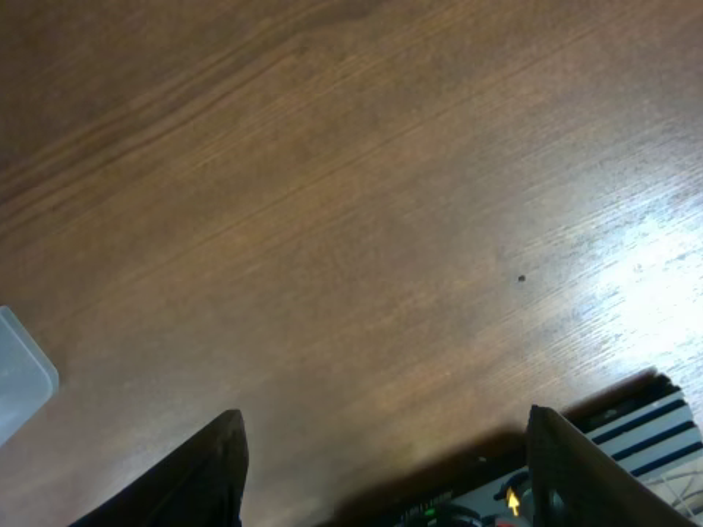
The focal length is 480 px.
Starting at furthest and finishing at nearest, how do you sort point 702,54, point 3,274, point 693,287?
point 3,274
point 693,287
point 702,54

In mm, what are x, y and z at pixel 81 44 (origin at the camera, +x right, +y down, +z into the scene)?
(-169, -138, 305)

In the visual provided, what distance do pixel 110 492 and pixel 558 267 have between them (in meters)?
0.386

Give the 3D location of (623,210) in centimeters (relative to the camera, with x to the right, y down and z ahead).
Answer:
(18.4, -3.6, 31.1)

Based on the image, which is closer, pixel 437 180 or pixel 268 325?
pixel 437 180

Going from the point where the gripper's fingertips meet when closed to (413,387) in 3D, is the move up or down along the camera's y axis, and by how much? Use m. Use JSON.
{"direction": "down", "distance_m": 0.057}

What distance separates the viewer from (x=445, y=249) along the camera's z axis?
1.064 feet

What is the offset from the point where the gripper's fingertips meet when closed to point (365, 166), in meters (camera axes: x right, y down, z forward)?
(0.005, -0.099, 0.219)

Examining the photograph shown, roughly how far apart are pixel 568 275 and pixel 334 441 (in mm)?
213

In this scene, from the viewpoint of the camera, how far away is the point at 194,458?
7.4 centimetres

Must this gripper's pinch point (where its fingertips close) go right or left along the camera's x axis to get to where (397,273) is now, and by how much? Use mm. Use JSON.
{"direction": "right", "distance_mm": 28}

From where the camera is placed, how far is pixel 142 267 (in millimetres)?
339

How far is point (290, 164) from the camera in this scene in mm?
316

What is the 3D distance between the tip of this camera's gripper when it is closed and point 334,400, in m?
0.271

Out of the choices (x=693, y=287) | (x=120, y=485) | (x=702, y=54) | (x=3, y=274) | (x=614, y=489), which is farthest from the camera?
(x=120, y=485)

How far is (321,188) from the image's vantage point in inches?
12.55

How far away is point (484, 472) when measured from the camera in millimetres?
355

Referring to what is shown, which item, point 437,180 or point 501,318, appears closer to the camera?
point 437,180

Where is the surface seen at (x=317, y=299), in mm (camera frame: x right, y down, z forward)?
(-24, 25, 338)

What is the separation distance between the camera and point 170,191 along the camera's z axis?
32.5 centimetres

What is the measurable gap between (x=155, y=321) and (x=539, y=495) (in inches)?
12.40

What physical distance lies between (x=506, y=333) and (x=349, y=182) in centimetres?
15.5

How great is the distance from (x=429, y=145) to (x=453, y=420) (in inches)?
8.03

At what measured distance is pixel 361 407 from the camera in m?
0.357

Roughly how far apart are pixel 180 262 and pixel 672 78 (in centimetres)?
34.7

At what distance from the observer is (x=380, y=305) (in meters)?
0.337

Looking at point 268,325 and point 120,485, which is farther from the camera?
point 120,485
